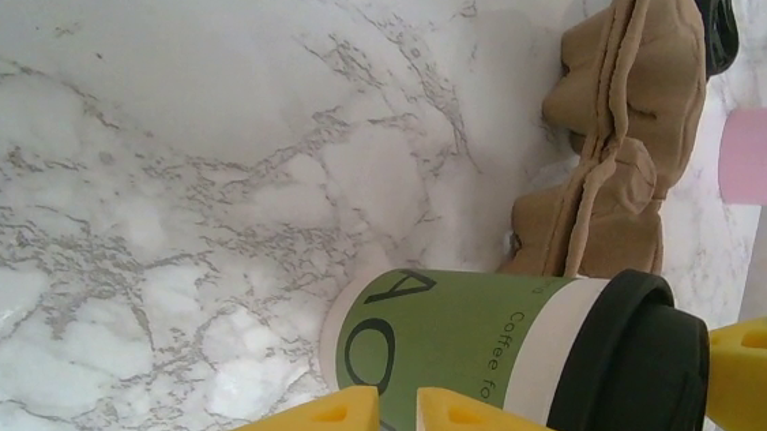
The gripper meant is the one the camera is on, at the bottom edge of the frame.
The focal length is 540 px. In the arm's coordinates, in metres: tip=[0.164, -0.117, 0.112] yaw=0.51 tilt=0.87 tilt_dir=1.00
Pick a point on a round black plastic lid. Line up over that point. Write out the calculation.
Round black plastic lid: at (634, 379)
Where the gripper would land: (161, 304)
Offset right in the picture: about 0.065 m
Offset up in the picture: about -0.008 m
Picture right, in the arm's axes = (cos(yaw), sin(yaw)) = (cos(0.51), sin(0.51)) = (0.873, 0.488)
Picture up, in the arm's axes = (-sin(yaw), cos(yaw)) = (-0.488, 0.873)
Move = offset right * picture right + offset up * picture up = 0.065 * (0.873, 0.488) + (-0.008) * (-0.488, 0.873) = (0.061, 0.025) m
Target = tip + move = (0.164, -0.117) + (0.061, 0.025) = (0.225, -0.092) m
Distance to move = sqrt(0.061^2 + 0.025^2) = 0.066 m
Already lined up (within 0.02 m)? 0.066 >= 0.02, so no
